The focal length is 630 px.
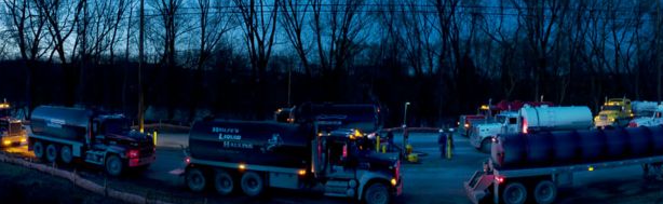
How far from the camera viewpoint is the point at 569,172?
62.0 feet

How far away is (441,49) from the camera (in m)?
59.5

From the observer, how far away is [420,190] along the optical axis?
21.5 metres

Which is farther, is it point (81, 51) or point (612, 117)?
point (81, 51)

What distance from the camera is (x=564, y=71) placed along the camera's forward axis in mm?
61079

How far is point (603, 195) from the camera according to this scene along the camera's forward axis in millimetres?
19865

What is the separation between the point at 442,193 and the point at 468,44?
3981 centimetres

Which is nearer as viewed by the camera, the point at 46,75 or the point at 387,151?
the point at 387,151

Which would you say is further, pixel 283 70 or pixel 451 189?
pixel 283 70

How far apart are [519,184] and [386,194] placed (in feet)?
13.5

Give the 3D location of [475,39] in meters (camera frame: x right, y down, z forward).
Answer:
(14.12, -6.13, 60.37)

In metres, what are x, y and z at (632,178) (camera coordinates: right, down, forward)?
(11.48, 2.93, 22.89)

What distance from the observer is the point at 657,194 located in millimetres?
19010

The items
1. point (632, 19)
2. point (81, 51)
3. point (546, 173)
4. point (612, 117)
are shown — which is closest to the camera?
point (546, 173)

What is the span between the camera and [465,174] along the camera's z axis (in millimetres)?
24742

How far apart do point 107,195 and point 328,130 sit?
7.00 metres

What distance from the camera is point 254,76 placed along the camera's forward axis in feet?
187

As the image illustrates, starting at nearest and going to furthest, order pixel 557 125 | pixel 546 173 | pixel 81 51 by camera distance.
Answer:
1. pixel 546 173
2. pixel 557 125
3. pixel 81 51

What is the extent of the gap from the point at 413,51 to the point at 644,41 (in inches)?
1083

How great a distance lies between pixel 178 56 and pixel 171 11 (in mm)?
6090

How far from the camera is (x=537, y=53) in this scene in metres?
56.4

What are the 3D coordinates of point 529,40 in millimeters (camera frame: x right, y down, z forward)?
(18479, -5756, 57071)

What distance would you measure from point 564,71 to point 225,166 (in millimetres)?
48706
